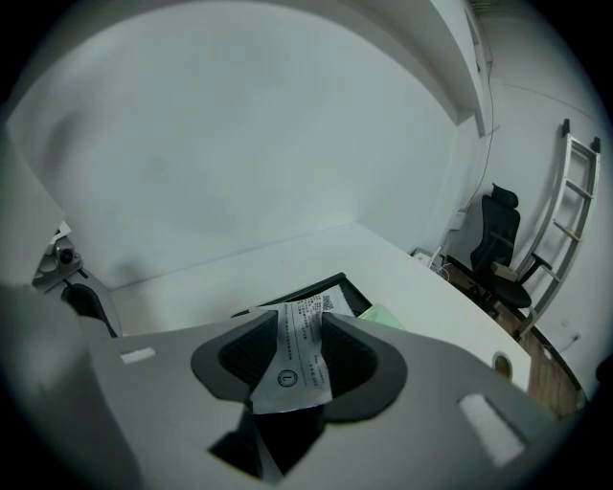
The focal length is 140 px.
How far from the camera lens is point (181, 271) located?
0.268 metres

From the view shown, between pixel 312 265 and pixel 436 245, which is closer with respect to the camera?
pixel 312 265

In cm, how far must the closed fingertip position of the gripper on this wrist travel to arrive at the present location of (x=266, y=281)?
17.0

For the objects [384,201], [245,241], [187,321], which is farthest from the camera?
[384,201]

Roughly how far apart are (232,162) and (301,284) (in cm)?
26.0

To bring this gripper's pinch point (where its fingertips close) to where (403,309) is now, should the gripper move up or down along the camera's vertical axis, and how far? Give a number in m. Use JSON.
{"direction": "down", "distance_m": 0.063}

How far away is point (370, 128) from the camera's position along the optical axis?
12.51 inches

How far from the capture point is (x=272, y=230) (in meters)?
0.342

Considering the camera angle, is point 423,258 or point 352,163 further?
point 423,258

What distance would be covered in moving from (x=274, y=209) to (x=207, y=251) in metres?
0.179

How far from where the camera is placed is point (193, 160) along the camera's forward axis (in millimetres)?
196

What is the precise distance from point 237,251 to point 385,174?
1.689 feet

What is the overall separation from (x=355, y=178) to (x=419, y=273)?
0.296 m

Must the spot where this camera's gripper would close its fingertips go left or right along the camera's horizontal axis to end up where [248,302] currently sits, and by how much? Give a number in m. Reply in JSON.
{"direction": "left", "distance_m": 0.086}

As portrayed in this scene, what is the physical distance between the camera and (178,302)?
206 millimetres

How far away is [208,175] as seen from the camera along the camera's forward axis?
222 mm

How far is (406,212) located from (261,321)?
79.7 cm

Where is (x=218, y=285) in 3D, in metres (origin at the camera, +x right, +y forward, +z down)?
(-0.164, 0.248, 0.086)

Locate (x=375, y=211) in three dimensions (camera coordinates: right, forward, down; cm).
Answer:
(26.7, 50.0, -11.3)

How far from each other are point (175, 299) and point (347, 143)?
513 mm

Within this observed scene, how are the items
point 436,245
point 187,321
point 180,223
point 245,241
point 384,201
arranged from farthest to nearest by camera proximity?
point 436,245
point 384,201
point 245,241
point 180,223
point 187,321

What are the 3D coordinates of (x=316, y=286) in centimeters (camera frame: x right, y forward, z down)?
(1.3, 15.2, 4.9)

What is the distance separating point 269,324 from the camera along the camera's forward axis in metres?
0.090

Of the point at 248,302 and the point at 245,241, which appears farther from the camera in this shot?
the point at 245,241

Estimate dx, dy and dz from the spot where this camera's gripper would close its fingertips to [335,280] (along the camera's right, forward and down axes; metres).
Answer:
(0.043, 0.054, -0.008)

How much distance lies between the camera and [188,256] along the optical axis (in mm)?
269

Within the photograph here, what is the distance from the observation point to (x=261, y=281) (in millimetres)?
261
